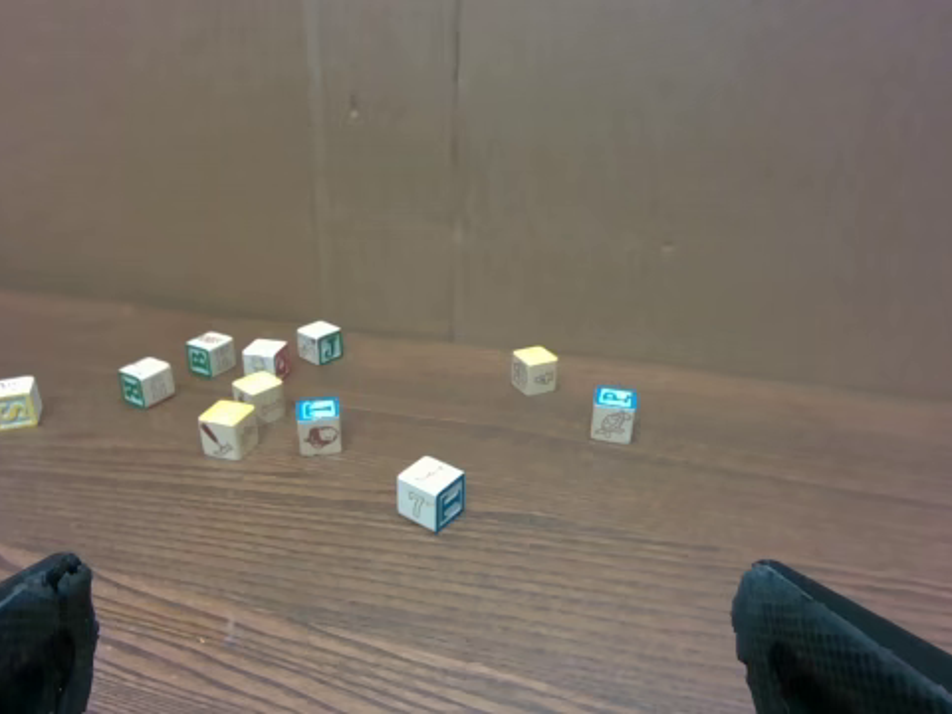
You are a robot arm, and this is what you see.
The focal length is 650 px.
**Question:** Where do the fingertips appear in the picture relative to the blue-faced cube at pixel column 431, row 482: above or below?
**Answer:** Below.

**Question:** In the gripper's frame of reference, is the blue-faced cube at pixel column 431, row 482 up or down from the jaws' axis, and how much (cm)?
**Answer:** 16.1cm down.

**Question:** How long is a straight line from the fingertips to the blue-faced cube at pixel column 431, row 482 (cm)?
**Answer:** 29.8cm.

